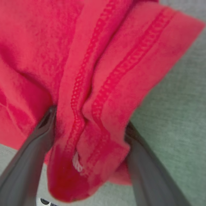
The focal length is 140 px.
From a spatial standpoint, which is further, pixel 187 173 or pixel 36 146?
pixel 187 173

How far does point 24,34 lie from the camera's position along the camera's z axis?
0.086 metres

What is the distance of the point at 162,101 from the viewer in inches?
3.32

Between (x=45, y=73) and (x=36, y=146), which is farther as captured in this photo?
(x=45, y=73)

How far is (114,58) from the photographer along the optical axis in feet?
0.248

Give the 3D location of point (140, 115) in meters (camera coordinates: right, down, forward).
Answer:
(0.022, 0.007, 0.088)

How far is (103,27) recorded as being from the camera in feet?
0.236

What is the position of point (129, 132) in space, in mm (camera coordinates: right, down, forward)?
(15, 16, 82)

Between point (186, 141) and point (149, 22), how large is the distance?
0.067 m

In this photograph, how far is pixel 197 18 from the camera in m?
0.075

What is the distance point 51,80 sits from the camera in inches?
3.54

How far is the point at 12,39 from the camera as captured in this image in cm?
9.0

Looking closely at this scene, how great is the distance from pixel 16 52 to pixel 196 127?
123 millimetres

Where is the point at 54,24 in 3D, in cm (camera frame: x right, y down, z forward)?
(-3.0, -4.8, 8.2)

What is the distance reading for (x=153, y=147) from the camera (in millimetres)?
90

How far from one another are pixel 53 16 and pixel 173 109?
89mm

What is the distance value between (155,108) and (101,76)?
3.7 cm

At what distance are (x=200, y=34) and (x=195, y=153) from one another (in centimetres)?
6.4

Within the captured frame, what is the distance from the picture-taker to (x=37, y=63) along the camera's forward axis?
87 mm
